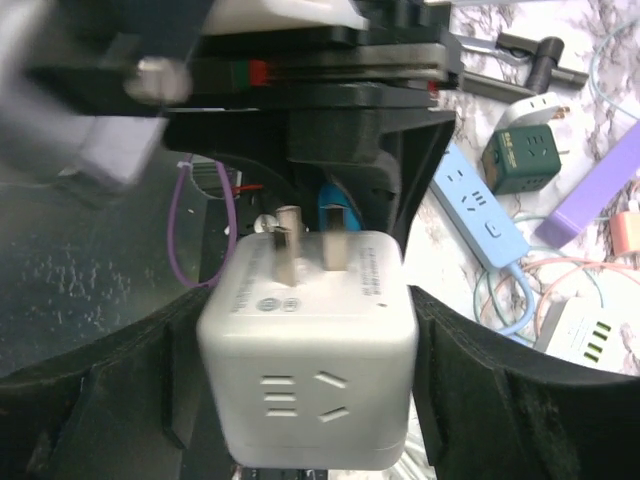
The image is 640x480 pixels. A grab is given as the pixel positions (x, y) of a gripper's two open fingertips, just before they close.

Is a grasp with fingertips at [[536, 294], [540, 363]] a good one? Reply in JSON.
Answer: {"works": false, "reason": "slips"}

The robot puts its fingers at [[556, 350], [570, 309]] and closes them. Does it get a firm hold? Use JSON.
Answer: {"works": false, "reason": "too_narrow"}

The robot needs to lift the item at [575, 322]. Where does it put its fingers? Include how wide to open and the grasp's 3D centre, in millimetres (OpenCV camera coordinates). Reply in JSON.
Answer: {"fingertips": [[563, 297], [568, 366]], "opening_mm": 68, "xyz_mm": [242, 88, 387]}

